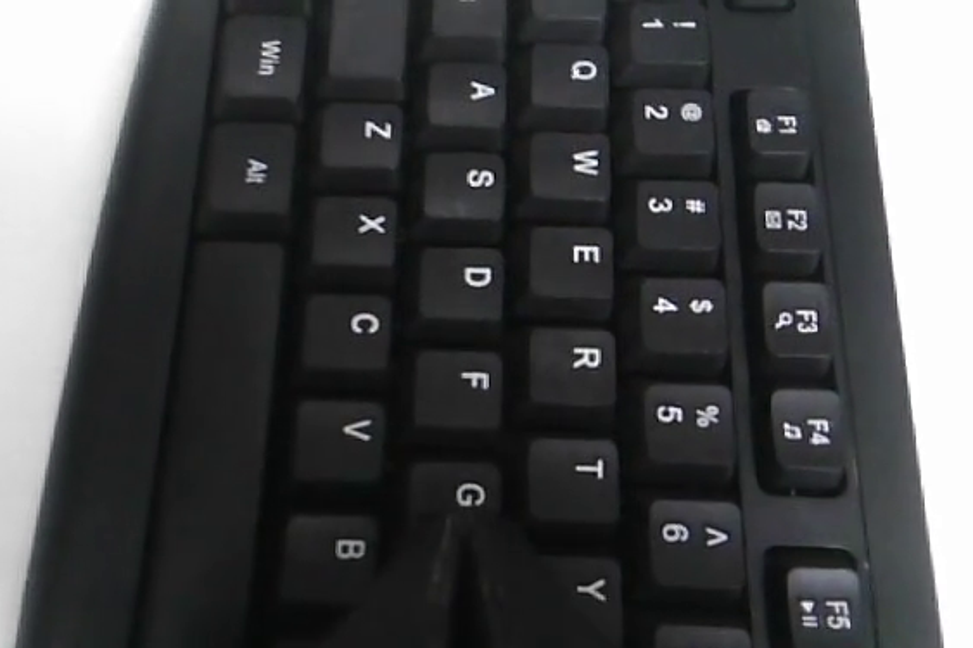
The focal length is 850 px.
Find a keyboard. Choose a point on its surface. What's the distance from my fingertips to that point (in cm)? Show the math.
Where the fingertips would meet: pixel (463, 618), depth ≈ 12.0 cm
Keyboard: pixel (540, 263), depth ≈ 14.9 cm
Forward = object depth - fingertip depth = 14.9 - 12.0 = 2.9 cm
Right of the fingertips ≈ 1.4 cm
Down from the fingertips ≈ -5.4 cm
Straight-line distance = √(forward² + right² + down²) = √(2.9² + 1.4² + (-5.4)²) = 6.3 cm
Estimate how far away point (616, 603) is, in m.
0.131
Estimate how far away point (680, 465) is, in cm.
13.8
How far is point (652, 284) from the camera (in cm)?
14.7
